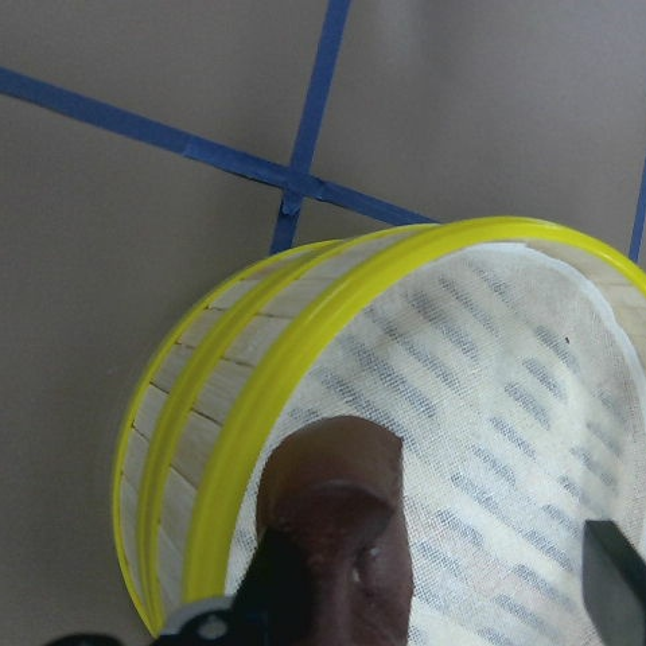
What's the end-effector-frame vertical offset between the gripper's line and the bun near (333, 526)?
Up: 1.4 centimeters
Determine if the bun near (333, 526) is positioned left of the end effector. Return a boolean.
True
